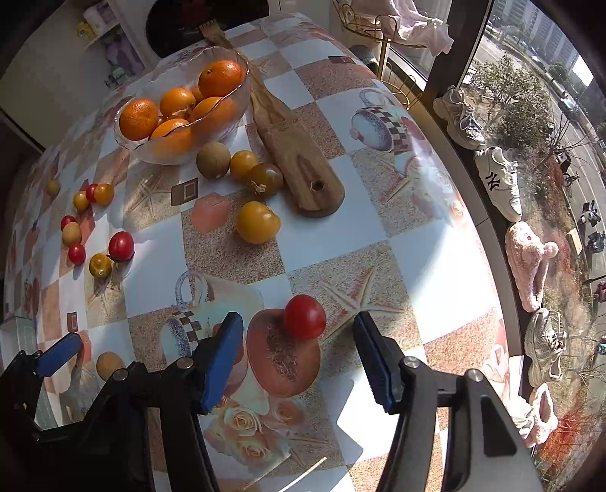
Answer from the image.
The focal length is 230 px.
Operator: Which of pixel 112,233 and pixel 147,402 is at the greater distance from the camera?
Robot: pixel 112,233
Operator: I'd like the distance from the camera to pixel 178,248. Roughly is fine. Write numbers in words.
Robot: one hundred forty-seven millimetres
Operator: If you measured straight from pixel 112,233 to pixel 178,248 with a ruler, what would you get? Roughly is fine. Write numbers in words.
Robot: eighty-four millimetres
Operator: Which is more close to camera, pixel 172,238 or pixel 228,321?
Robot: pixel 228,321
Operator: Taking depth into account, what's the distance between pixel 236,238 and pixel 228,321? Roughly is fine. Write numbers in words.
Robot: fifty-nine millimetres
Operator: i need the depth for pixel 120,127
Roughly is fine. Write numbers in words.
Robot: one hundred twenty-seven millimetres
